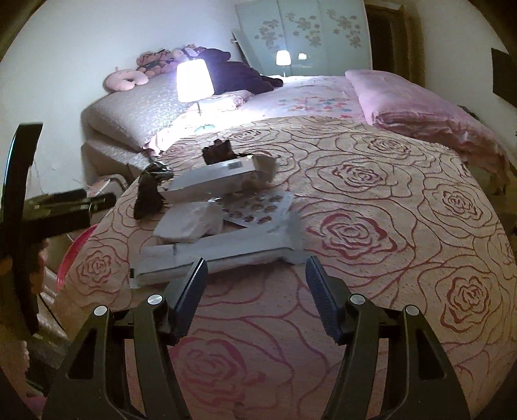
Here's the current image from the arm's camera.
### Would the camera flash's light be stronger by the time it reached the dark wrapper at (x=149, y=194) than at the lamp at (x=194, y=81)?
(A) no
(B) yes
B

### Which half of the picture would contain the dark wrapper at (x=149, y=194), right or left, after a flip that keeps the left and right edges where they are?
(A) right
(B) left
B

